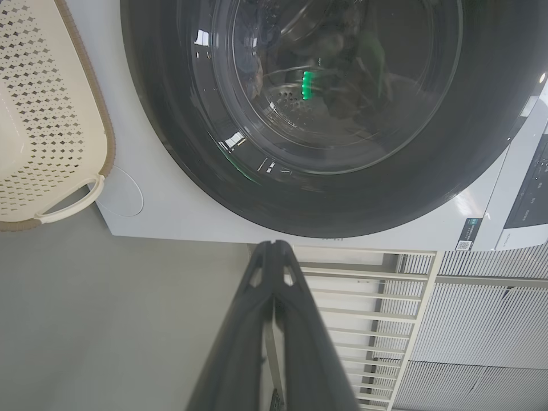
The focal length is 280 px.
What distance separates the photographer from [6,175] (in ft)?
1.272

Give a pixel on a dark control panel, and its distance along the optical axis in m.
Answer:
(543, 176), 0.357 m

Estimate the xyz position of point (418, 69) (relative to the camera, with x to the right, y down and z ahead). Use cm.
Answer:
(17.4, -16.4, 32.3)

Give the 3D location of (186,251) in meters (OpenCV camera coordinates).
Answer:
(-0.275, 0.148, 0.895)

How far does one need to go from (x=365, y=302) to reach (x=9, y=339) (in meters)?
1.708

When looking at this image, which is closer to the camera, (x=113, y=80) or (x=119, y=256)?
(x=113, y=80)

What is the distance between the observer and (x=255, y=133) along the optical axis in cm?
39.6

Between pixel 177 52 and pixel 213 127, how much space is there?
0.313ft

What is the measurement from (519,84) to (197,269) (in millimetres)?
935

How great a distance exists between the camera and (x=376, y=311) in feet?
5.791

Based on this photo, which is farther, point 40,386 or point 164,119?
point 40,386

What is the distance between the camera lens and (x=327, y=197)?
38.7cm

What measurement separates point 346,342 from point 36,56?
216.6 centimetres

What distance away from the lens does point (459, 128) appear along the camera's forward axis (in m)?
0.316

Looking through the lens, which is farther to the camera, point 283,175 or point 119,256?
point 119,256

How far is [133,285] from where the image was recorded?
65.4cm

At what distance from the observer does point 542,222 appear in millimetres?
400

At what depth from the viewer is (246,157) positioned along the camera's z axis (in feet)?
1.277
